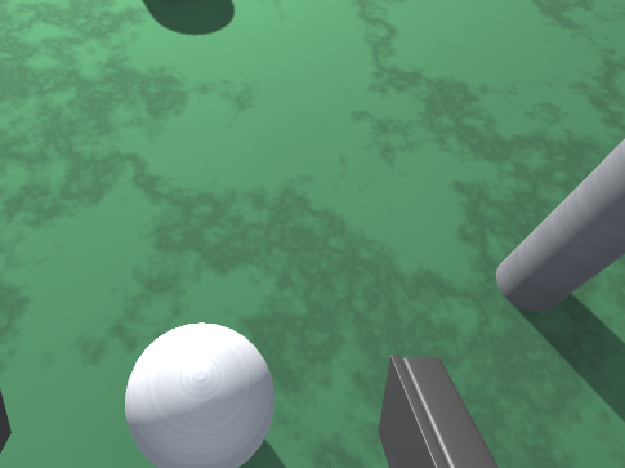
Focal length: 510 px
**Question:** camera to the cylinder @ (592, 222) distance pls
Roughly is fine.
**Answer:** 14 centimeters.

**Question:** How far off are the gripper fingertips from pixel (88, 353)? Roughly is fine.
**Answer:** 7 centimeters.

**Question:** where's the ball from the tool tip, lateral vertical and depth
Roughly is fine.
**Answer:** Right by 0 centimeters, then down by 1 centimeter, then forward by 1 centimeter.

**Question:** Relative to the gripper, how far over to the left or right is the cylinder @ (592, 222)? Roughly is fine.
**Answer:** Right by 11 centimeters.

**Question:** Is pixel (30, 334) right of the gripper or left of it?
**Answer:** Left.

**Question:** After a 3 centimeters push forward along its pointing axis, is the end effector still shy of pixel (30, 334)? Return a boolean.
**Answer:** True

